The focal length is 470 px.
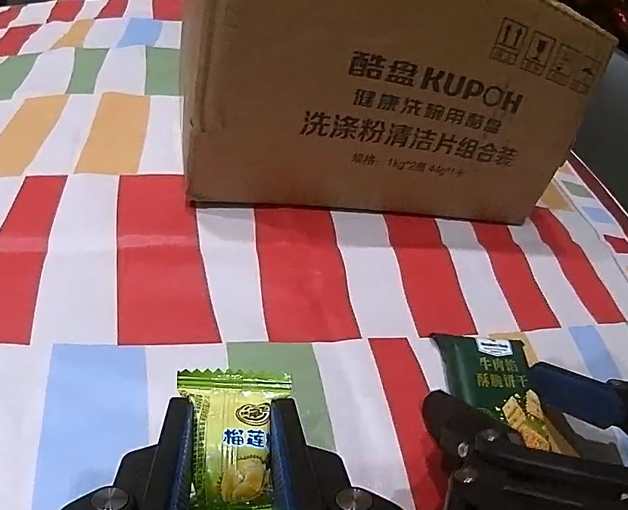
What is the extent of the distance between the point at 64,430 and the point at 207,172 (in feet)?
0.45

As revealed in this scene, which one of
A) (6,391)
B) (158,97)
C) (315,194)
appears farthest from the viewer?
(158,97)

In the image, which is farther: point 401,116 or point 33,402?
point 401,116

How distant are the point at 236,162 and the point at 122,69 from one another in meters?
0.21

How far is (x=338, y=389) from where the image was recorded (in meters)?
0.18

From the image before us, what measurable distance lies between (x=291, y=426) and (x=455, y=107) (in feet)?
0.61

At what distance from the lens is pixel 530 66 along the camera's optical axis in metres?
0.21

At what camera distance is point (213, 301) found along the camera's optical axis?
0.20 m

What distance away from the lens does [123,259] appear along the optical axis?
20.1 centimetres

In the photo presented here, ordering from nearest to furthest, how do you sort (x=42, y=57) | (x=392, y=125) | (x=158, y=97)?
(x=392, y=125)
(x=158, y=97)
(x=42, y=57)

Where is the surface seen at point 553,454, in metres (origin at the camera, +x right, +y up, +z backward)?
(0.075, -0.057, -0.118)

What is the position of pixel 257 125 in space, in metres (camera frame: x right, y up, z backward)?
(-0.025, 0.061, -0.210)

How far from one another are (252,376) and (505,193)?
22.4 cm

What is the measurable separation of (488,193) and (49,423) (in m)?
0.27

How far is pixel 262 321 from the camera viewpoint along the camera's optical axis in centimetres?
19.6

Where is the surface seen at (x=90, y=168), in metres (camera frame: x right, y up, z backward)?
(-0.127, 0.053, -0.244)

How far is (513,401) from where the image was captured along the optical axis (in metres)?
0.19

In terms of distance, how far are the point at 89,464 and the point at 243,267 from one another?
0.11m

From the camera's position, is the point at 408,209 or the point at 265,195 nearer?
the point at 265,195

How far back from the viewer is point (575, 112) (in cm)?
24.0

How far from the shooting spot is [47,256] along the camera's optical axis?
0.19 meters

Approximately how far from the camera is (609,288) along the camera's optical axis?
0.964 feet

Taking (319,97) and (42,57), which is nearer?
(319,97)
